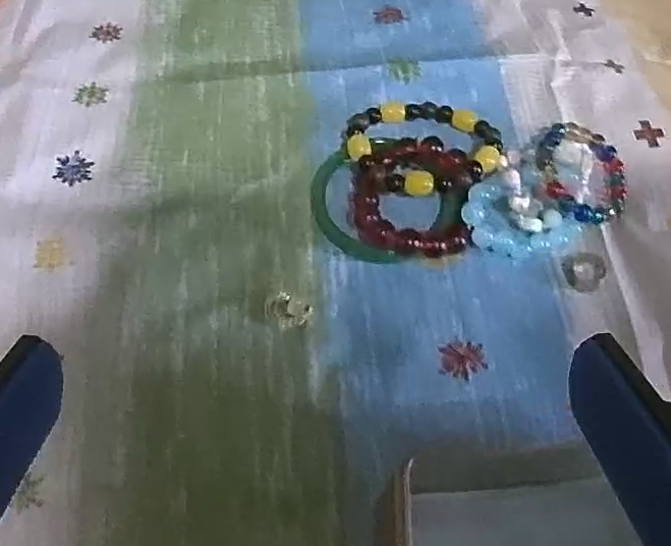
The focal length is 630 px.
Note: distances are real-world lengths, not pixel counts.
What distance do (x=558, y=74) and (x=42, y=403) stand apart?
0.348 m

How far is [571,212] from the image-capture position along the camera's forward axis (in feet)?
1.016

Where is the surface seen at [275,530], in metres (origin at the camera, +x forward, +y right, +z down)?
(0.234, -0.023, 0.103)

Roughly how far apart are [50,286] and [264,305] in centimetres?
10.3

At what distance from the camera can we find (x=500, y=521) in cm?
24.1

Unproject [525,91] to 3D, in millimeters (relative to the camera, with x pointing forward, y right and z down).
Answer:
(351, 115, -106)

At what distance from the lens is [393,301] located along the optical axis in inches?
11.43

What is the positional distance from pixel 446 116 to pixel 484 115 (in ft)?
0.077

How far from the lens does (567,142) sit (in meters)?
0.331

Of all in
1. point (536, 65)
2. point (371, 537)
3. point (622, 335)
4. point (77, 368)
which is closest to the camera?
point (371, 537)

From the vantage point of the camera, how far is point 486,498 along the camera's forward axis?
24.5cm

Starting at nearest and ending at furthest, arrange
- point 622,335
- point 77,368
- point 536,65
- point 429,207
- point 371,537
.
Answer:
point 371,537 < point 77,368 < point 622,335 < point 429,207 < point 536,65

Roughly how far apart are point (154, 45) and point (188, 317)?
0.191 metres

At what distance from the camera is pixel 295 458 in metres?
0.250

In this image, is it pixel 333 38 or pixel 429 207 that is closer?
pixel 429 207

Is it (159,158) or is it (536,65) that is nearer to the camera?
(159,158)

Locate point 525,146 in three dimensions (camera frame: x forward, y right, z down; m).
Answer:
(0.335, 0.107, -0.069)

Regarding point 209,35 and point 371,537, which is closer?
point 371,537

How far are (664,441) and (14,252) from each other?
293 mm

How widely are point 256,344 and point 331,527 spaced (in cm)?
8.6

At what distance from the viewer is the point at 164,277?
0.939ft

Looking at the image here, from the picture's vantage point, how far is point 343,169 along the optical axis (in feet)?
1.070

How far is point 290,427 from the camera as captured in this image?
25.6 cm
